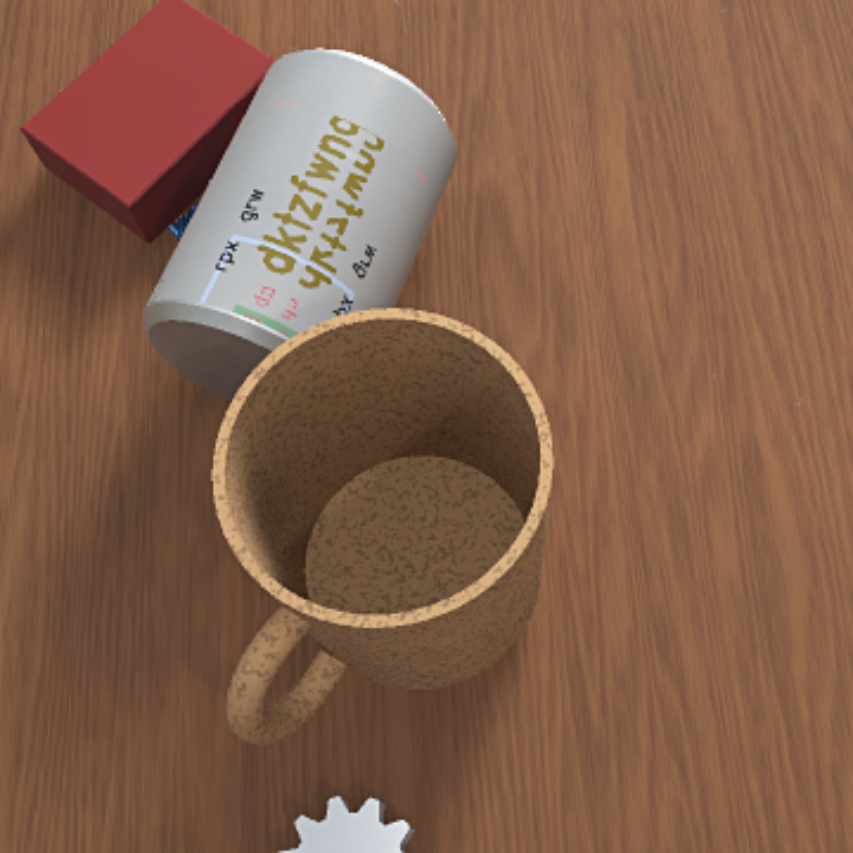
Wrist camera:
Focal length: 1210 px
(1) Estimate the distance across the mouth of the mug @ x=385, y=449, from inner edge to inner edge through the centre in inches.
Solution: roughly 3 inches
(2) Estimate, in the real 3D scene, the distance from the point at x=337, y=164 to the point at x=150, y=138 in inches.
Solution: roughly 4 inches
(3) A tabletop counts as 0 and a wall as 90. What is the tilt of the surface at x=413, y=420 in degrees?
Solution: roughly 88 deg
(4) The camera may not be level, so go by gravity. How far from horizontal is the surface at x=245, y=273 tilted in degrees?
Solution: roughly 3 deg
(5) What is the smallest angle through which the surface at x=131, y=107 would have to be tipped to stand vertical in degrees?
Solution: roughly 90 deg
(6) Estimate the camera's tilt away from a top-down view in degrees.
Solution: roughly 23 deg
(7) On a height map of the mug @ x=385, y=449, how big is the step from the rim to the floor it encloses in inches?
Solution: roughly 4 inches
